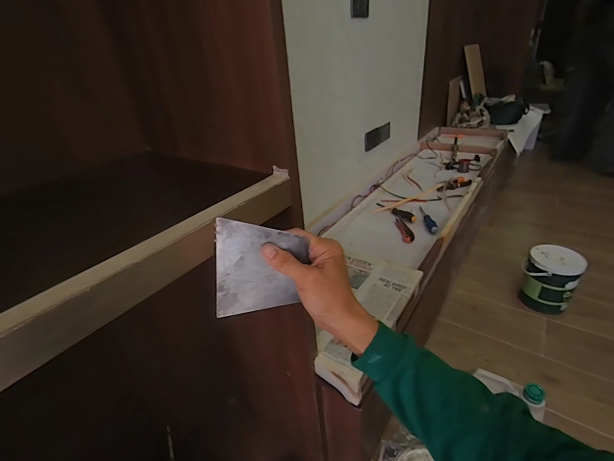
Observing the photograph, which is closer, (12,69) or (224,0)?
(224,0)

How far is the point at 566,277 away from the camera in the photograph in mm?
1072

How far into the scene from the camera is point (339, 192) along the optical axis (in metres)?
1.166

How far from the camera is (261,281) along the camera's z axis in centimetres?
34.8

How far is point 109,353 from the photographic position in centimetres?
69.0

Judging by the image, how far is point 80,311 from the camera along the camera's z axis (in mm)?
258

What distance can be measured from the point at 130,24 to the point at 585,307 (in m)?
1.549

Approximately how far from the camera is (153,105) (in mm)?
506

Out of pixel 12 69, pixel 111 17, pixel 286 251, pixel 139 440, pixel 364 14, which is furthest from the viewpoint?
pixel 364 14

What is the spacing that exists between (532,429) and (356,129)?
41.63 inches

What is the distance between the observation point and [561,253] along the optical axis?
1.120m

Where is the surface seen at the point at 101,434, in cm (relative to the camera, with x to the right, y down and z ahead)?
(-41.4, 41.1, 63.8)

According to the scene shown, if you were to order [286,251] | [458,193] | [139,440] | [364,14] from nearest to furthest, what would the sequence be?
1. [286,251]
2. [139,440]
3. [364,14]
4. [458,193]

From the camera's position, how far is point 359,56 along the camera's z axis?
41.72 inches

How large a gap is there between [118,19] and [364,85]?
0.857m

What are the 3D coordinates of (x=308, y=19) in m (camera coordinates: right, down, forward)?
(0.004, -0.564, 0.846)

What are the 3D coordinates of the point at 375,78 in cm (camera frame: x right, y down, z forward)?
(25.5, -56.0, 116.8)

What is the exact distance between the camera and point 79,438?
60.2cm

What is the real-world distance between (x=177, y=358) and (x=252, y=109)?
2.236ft

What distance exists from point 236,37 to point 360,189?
969mm

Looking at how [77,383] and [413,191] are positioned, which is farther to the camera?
[413,191]

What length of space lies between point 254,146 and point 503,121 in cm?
214.7

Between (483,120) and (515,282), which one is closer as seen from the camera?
(515,282)
